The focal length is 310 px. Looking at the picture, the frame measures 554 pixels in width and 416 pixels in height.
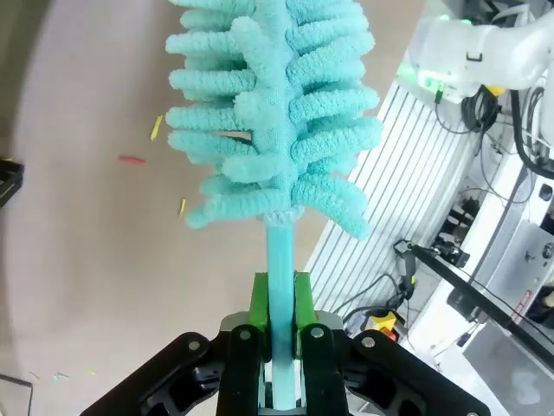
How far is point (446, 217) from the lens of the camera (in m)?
0.803

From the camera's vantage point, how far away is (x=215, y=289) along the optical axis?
0.446m

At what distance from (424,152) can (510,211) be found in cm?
39.6

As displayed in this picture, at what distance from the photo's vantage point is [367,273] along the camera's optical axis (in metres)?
0.777

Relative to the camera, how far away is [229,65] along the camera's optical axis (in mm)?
92

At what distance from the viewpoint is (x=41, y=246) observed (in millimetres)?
317

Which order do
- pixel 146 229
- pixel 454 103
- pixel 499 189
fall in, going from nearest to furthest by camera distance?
1. pixel 146 229
2. pixel 454 103
3. pixel 499 189

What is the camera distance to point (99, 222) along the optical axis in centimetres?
33.9

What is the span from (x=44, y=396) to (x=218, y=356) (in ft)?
1.973

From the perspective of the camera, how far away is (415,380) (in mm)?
77

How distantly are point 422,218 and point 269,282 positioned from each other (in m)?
0.764

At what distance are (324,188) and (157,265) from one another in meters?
0.349

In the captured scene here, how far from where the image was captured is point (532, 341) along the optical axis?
1.178ft

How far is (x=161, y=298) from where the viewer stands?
0.416 meters

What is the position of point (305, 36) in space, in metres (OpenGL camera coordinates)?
(0.008, 0.053, -0.084)

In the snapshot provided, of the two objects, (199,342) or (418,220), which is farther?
(418,220)

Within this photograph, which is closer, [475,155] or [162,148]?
[162,148]

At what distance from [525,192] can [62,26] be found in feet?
3.726

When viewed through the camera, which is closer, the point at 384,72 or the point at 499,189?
the point at 384,72

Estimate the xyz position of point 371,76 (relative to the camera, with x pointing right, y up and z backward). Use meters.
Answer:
(0.130, 0.187, -0.392)

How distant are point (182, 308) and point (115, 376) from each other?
0.660 ft

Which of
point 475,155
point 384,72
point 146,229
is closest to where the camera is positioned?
point 146,229

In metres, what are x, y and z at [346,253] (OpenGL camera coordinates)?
(0.162, -0.095, -0.719)
